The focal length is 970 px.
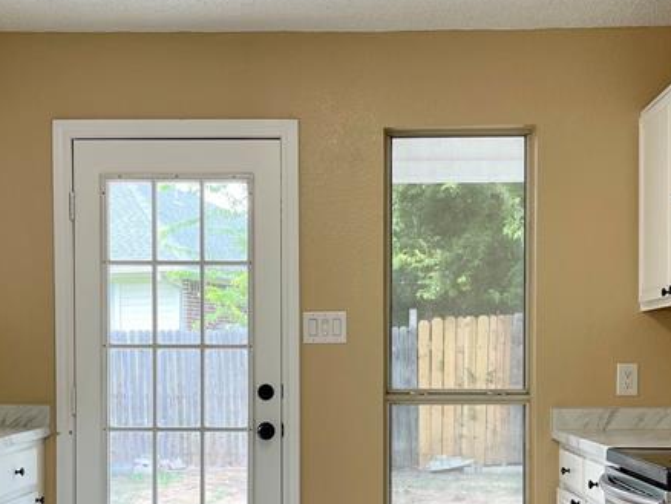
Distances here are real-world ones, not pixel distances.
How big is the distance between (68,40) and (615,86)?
7.12 feet

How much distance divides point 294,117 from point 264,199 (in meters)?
0.35

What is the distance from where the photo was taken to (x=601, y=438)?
131 inches

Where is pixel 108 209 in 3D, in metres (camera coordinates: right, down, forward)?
(-0.91, -0.16, 3.93)

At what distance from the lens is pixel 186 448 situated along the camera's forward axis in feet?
12.4

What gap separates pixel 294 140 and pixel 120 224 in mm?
772

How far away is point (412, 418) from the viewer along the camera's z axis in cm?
389

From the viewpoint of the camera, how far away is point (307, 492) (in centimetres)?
375

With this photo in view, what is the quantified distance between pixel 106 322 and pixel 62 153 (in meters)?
0.69

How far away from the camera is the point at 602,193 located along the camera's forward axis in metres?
3.86

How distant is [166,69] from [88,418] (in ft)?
4.67

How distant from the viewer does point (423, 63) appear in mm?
3953

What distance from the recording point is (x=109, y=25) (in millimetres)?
3928

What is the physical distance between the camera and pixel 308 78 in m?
3.96

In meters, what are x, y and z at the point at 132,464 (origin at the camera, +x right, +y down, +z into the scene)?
(-0.81, 0.85, 3.80)

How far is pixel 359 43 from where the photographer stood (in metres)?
3.97

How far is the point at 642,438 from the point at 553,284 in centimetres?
79

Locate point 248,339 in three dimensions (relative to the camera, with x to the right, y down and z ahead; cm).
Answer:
(-34, 35, 383)
